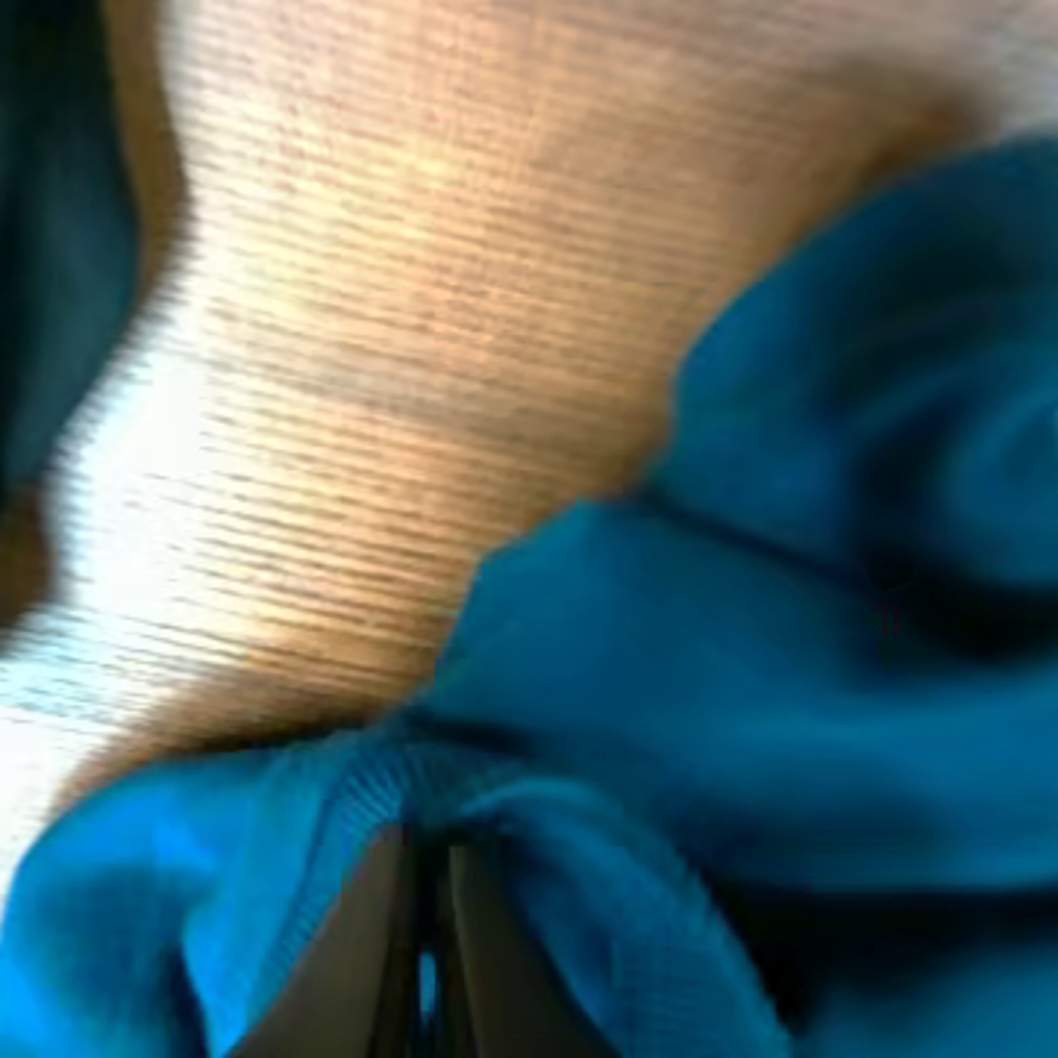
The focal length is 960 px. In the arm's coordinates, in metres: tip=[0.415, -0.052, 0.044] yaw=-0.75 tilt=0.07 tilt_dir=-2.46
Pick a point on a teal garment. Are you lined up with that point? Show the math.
Teal garment: at (900, 803)
Going straight down, the gripper lands at: (431, 775)
Offset right in the image ≈ 0.054 m
Offset up in the image ≈ -0.003 m
Image right, in the arm's axes = (cos(yaw), sin(yaw)) = (cos(-0.75), sin(-0.75)) = (0.732, -0.682)
Image up, in the arm's axes = (-sin(yaw), cos(yaw)) = (0.682, 0.732)
Move = offset right × image right + offset up × image up = 0.054 × (0.732, -0.682) + (-0.003) × (0.682, 0.732) = (0.037, -0.039) m
Target = tip + move = (0.415, -0.052) + (0.037, -0.039) = (0.452, -0.091) m
Length of the move = √(0.037² + (-0.039)²) = 0.054 m
Lined up (within 0.02 m)? 0.054 ≥ 0.02, so no
